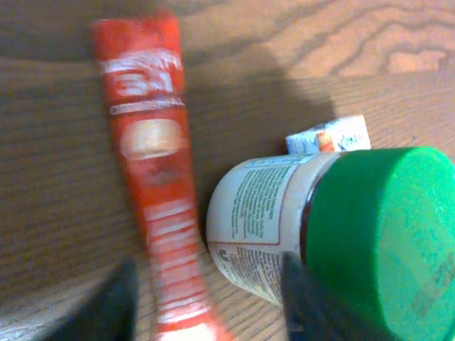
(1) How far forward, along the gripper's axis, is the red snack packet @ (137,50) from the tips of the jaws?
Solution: 6.4 cm
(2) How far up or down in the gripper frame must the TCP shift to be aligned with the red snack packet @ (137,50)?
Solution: 6.3 cm up
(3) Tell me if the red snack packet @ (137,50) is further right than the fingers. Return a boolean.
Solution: False
